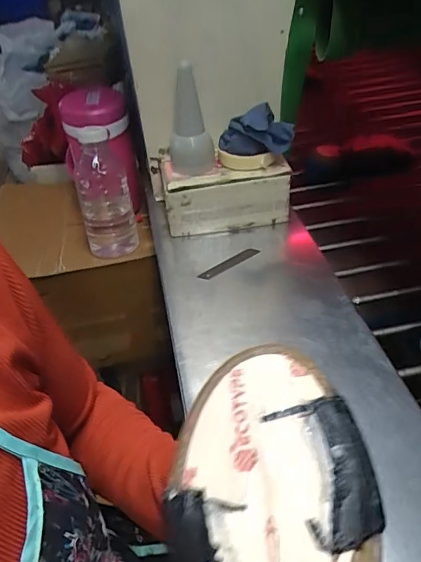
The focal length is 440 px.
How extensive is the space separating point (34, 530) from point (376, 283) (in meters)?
0.600

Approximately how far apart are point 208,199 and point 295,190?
0.955 feet

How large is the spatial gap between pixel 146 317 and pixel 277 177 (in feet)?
1.289

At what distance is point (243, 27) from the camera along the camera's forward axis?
628mm

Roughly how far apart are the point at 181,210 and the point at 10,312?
0.451 m

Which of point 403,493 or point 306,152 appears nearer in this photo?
point 403,493

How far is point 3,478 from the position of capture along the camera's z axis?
0.203 meters

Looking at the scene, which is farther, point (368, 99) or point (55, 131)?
point (368, 99)

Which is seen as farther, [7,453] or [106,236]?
[106,236]

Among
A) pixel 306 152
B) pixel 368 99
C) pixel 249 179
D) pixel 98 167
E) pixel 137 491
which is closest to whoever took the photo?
pixel 137 491

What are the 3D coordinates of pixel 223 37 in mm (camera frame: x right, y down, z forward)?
(21, -372, 679)

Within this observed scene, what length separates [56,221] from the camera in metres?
0.957

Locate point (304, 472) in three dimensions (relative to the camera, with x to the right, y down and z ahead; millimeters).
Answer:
(38, 78, 180)

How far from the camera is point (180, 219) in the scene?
68.1 centimetres

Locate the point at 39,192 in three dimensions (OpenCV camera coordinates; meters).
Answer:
(-0.379, -0.195, 0.984)

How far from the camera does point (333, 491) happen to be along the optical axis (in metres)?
0.176

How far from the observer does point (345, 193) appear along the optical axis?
90.6 cm

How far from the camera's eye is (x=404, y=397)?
46.5 cm

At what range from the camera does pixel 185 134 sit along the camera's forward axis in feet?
2.130

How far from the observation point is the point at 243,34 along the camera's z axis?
638 millimetres

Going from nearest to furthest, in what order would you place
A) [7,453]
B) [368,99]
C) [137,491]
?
[7,453] < [137,491] < [368,99]

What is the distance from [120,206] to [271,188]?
0.286 metres
